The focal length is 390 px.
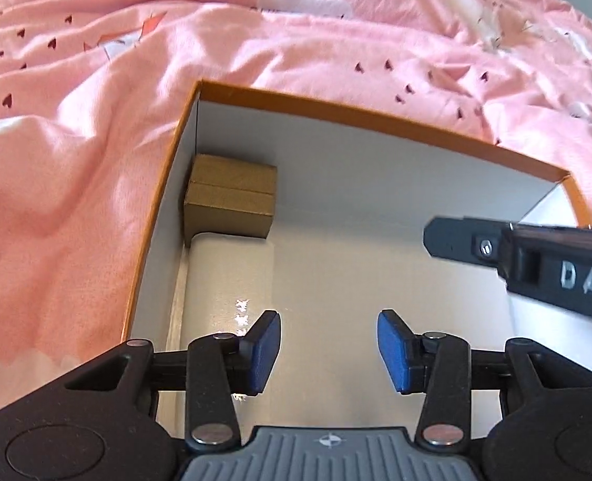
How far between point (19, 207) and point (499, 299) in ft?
1.294

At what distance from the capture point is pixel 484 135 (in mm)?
402

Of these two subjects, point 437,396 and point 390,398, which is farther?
point 390,398

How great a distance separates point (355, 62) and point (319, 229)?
20.5 centimetres

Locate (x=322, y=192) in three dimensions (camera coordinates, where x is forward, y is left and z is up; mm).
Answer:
(306, -20, 37)

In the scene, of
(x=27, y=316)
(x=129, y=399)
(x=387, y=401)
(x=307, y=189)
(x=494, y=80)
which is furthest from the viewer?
(x=494, y=80)

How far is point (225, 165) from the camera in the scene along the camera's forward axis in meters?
0.261

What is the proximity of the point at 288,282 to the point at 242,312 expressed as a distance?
0.187 feet

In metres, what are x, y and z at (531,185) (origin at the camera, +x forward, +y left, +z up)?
(0.282, -0.195, 0.045)

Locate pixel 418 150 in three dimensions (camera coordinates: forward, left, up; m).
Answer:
(0.260, -0.085, 0.063)

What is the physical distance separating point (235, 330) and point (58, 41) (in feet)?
1.182

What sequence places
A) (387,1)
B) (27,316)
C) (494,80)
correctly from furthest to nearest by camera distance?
1. (387,1)
2. (494,80)
3. (27,316)

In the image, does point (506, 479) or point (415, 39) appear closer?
point (506, 479)

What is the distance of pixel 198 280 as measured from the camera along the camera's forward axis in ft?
0.823

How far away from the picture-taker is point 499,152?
0.256m

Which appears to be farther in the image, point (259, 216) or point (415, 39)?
point (415, 39)

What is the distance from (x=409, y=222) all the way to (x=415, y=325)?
0.093m

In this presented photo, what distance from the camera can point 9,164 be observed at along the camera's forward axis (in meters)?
0.212

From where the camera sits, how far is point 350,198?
0.312 metres

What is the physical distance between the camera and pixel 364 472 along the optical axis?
0.051 m

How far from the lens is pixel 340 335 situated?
28.0 centimetres

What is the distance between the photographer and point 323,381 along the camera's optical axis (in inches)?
10.20

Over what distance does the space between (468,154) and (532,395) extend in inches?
9.07
